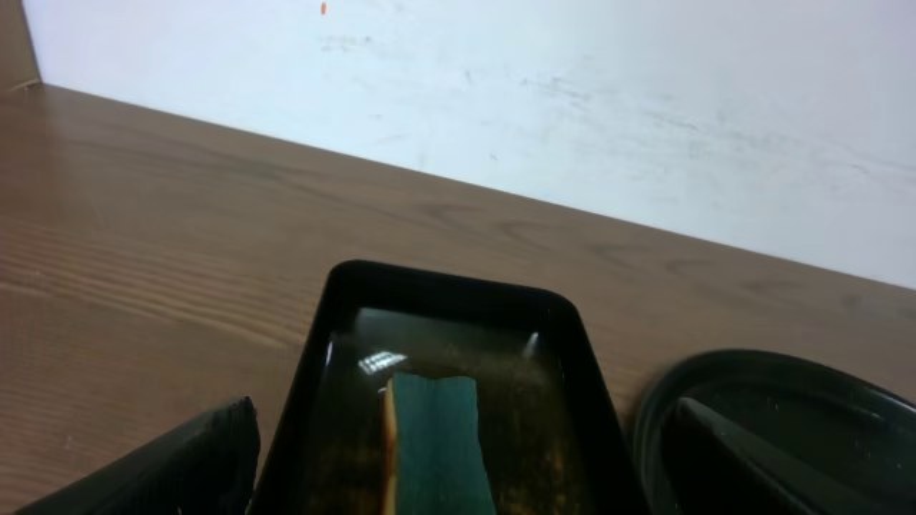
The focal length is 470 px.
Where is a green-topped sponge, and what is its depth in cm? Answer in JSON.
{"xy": [437, 484], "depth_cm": 22.4}
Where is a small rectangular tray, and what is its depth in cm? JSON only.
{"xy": [427, 324], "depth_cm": 35.8}
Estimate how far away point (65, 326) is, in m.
0.286
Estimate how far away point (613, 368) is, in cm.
37.0
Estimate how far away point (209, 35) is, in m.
0.532
